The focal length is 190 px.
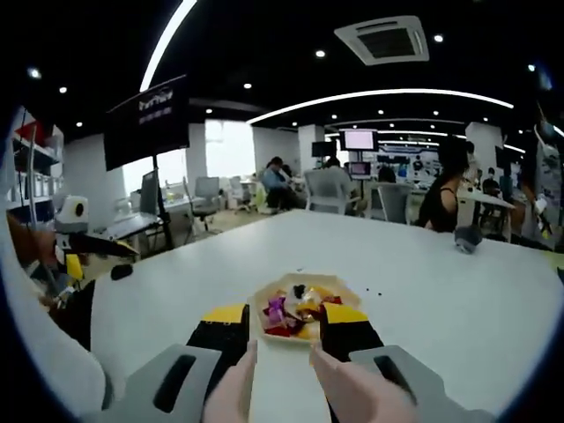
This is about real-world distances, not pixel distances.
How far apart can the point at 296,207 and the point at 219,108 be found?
3.658 metres

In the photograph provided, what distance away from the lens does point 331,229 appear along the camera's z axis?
2.670ft

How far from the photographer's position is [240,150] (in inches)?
208.52

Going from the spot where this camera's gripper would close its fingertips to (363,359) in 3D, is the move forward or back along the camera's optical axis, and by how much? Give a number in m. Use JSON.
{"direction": "back", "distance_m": 0.079}

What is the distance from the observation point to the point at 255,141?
18.166 feet

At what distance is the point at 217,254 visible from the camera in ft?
2.059

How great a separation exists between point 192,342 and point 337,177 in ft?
6.126

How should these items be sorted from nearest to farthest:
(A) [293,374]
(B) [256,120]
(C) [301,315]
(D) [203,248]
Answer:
(A) [293,374]
(C) [301,315]
(D) [203,248]
(B) [256,120]

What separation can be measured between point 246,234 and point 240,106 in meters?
4.375

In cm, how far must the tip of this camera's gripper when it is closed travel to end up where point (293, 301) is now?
25.3

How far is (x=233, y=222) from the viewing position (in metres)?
3.683

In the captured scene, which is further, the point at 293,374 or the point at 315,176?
the point at 315,176

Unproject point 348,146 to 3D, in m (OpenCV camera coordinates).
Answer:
(0.947, -1.076, 2.547)

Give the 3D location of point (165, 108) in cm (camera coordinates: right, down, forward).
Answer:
(-53.3, -48.6, 59.3)

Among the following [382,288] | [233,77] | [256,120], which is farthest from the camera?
[256,120]

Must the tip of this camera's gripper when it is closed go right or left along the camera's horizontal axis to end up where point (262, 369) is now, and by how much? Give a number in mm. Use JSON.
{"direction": "left", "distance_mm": 47}

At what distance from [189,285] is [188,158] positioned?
480.5cm

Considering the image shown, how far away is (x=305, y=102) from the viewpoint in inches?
145.47

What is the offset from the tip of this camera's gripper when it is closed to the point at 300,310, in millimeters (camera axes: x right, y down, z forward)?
(18, 119, 194)

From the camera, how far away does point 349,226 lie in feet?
2.719

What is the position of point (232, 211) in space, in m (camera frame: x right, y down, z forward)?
(-1.378, -0.189, 4.707)

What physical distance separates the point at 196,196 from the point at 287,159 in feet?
13.761

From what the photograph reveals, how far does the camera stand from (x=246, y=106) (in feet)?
13.170

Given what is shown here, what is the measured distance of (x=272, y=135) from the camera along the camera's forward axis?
19.520ft

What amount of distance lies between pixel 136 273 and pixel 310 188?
182.6cm

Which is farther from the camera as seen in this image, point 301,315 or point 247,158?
point 247,158

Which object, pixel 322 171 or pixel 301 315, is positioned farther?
pixel 322 171
